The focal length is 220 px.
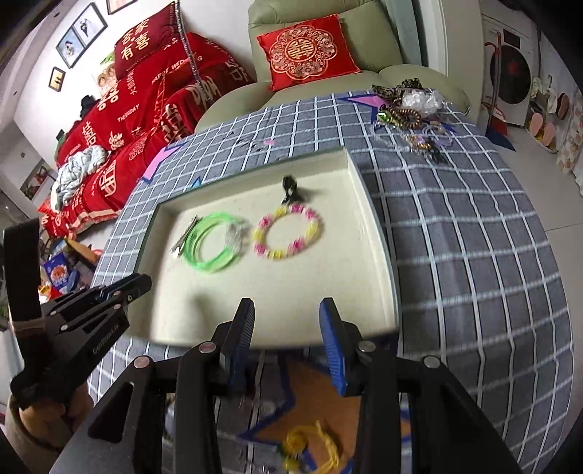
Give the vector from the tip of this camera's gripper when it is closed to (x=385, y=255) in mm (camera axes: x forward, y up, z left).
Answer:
(36, 31, -78)

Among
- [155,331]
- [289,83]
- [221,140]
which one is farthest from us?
[289,83]

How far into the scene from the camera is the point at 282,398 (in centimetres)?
15.9

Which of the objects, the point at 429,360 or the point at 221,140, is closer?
the point at 429,360

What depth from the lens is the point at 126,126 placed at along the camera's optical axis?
1294 millimetres

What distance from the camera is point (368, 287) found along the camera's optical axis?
0.611ft

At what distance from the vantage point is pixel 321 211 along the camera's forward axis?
24.3cm

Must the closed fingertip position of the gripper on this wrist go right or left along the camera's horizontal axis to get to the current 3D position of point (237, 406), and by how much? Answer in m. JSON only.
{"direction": "left", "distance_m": 0.045}

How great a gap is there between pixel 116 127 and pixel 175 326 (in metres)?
2.04

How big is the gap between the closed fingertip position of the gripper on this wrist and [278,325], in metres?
0.07

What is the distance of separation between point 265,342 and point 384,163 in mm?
251

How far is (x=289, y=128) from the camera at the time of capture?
366 millimetres

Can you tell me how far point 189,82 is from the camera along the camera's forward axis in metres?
0.83

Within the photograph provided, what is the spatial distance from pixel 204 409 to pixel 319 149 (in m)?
0.33

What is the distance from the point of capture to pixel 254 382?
0.17m

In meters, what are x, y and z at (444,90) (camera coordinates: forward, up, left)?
(0.425, 0.489, -0.491)

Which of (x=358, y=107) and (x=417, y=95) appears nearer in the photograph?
(x=417, y=95)

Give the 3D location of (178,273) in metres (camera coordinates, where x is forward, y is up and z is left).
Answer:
(0.260, -0.030, 0.135)

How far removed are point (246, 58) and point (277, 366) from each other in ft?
5.81

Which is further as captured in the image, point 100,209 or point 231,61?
point 100,209

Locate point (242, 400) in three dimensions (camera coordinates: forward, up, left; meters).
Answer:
(0.166, -0.136, 0.039)

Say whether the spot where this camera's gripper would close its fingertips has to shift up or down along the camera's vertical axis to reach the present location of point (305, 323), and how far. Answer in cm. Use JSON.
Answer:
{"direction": "down", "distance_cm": 2.8}

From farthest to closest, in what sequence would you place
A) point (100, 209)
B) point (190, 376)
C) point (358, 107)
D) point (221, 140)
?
point (100, 209)
point (221, 140)
point (358, 107)
point (190, 376)

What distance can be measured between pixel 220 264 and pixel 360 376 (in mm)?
203

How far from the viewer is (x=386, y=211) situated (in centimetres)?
22.0

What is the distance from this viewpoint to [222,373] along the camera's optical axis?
2.74 inches

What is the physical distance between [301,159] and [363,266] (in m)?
0.15
